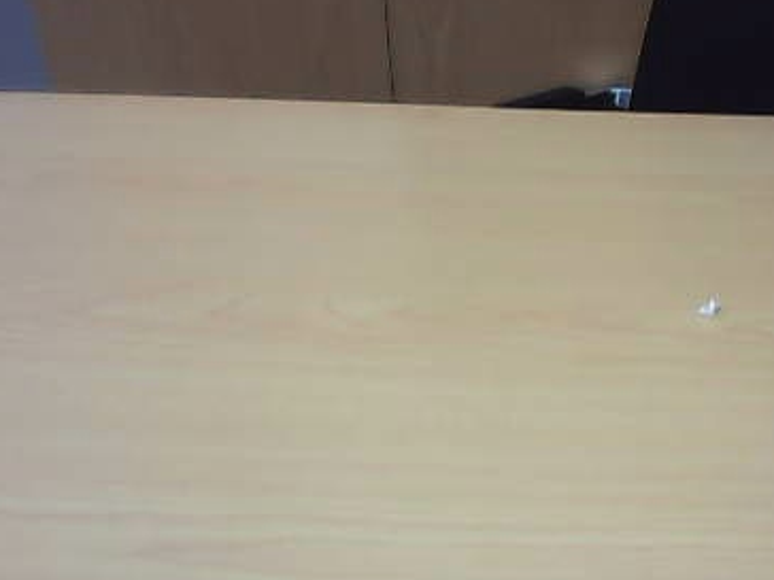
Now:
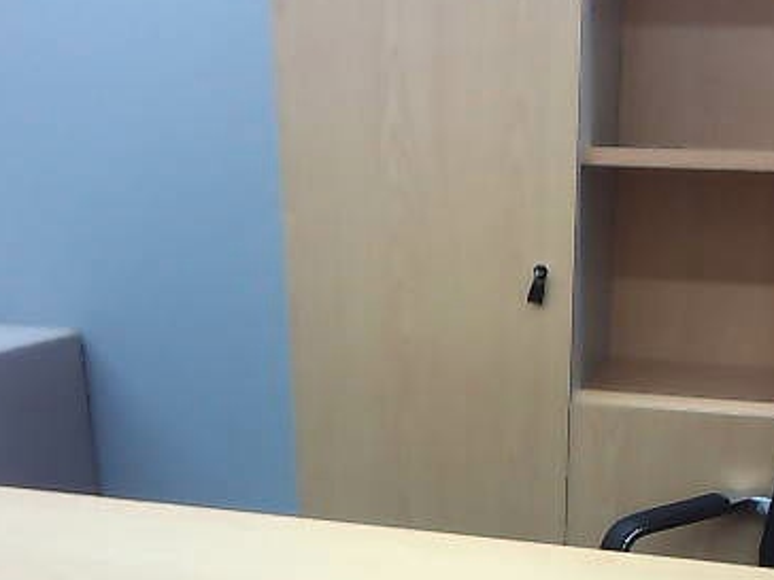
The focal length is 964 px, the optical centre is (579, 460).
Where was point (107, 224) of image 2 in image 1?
out of view
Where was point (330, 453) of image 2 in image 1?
[97, 71]
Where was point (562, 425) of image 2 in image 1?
[378, 4]
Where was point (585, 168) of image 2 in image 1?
out of view
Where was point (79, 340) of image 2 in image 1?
out of view
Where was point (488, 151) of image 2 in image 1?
out of view
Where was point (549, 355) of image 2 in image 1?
out of view
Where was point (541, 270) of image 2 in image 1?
out of view
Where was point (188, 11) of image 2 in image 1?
out of view
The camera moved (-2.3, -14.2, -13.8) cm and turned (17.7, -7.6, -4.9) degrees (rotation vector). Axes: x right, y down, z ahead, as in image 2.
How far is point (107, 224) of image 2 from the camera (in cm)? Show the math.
Match in image 1: out of view, so can't triangulate
Depth: about 233.2 cm
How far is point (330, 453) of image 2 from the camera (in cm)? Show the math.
Match in image 1: (97, 71)
Lens distortion: small
Corrected for the turn = (97, 71) rotated by (-17.7, 7.6, 4.9) degrees = (295, 370)
Disparity in y = 370 - 453 = -83 px
Pixels from centre = 370 - 460 = -90 px
Depth = (focal length * move down - pixels from centre * move ahead) / disparity = (964 * (-14.2) - (-90) * (-13.8)) / (-83) = (-13688.8 - 1242) / (-83) = -14930.8 / (-83) = 179.9 cm
